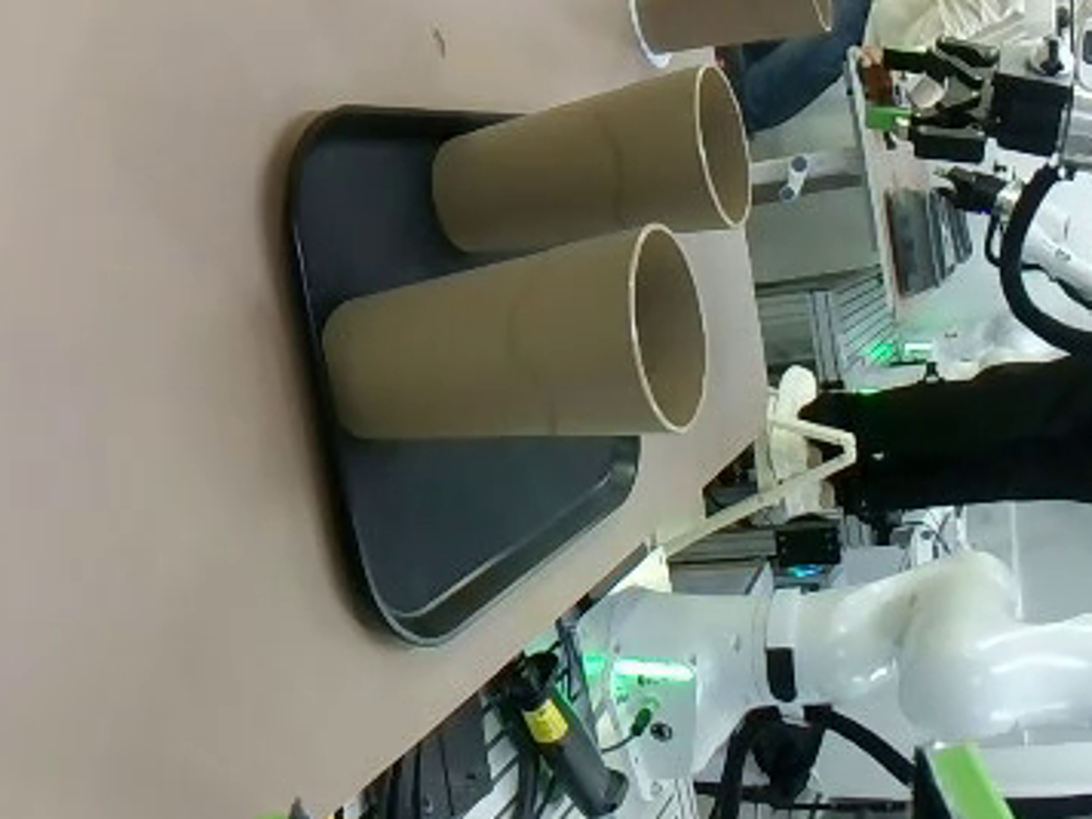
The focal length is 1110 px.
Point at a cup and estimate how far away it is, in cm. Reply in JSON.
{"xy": [636, 154], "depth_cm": 51.9}
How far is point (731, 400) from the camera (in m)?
1.045
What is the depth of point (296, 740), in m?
0.430
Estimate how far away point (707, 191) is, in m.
0.513
